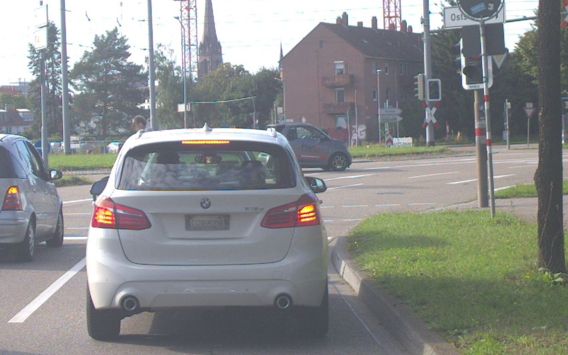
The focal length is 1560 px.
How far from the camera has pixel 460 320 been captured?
36.8ft

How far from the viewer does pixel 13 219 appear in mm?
18321

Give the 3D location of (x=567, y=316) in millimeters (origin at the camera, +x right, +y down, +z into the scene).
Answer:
(2017, 984, 11208)

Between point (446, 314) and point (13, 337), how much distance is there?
129 inches

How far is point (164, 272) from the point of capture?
10.9m

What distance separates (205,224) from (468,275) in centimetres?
425

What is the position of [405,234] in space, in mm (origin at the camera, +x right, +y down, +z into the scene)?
(1523, 716, 19771)

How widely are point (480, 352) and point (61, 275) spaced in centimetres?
865

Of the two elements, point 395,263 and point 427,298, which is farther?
point 395,263

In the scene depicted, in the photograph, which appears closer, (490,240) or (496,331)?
(496,331)

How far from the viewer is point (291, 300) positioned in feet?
35.9

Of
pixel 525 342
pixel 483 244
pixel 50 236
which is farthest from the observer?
pixel 50 236

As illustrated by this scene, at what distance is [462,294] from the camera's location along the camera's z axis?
1270 centimetres

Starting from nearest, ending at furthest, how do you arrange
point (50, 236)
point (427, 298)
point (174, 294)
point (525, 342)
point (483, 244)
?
point (525, 342) < point (174, 294) < point (427, 298) < point (483, 244) < point (50, 236)

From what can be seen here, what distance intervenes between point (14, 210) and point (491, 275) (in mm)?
6678

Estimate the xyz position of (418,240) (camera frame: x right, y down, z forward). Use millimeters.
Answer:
(1611, 752, 18867)

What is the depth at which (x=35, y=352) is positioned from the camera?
11110 mm

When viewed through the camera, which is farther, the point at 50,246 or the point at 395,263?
the point at 50,246

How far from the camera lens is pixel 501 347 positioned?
9.59 m

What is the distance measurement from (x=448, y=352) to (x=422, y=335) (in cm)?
107

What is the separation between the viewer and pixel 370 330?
12.1 meters

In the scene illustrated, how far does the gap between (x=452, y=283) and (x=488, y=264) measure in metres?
1.64

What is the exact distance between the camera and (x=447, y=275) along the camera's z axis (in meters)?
14.7
